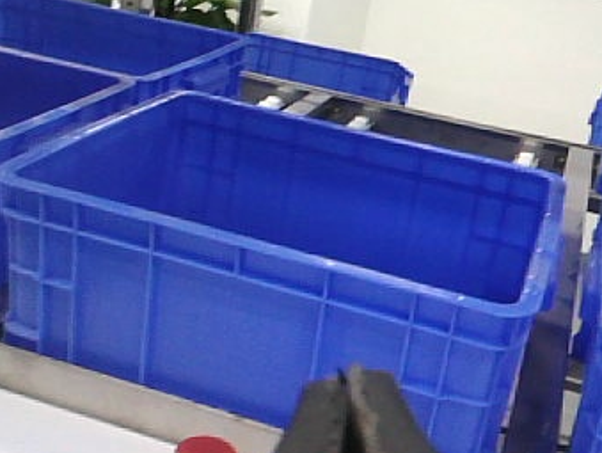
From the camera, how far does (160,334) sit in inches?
27.04

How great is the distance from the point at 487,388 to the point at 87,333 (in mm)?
318

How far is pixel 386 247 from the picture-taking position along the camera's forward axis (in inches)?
36.52

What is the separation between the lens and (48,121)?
2.686 ft

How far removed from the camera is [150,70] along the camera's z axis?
1305 millimetres

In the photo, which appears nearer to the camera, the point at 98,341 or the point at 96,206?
the point at 96,206

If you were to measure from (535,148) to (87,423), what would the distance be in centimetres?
104.1

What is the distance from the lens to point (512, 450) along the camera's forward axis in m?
0.682

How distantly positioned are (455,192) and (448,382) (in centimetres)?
31.1

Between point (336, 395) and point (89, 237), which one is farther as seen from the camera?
point (89, 237)

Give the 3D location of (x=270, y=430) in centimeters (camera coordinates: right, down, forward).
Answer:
(-2.3, 15.6, 67.4)

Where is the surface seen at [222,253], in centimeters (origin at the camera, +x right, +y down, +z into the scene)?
(-5.7, 1.9, 63.9)

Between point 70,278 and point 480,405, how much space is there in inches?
12.90

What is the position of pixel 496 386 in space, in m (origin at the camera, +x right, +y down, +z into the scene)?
(0.137, 0.112, 0.610)

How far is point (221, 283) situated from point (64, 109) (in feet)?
1.004

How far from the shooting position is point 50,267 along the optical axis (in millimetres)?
696

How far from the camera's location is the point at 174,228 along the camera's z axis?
0.644m

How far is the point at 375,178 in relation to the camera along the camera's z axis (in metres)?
0.910

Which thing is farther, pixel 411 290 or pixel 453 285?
pixel 453 285

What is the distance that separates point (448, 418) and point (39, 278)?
334mm

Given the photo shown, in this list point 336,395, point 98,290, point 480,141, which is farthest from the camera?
point 480,141

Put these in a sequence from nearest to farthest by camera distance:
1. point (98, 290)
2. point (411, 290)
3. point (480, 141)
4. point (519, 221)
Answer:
point (411, 290) → point (98, 290) → point (519, 221) → point (480, 141)

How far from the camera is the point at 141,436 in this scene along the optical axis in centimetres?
69.8
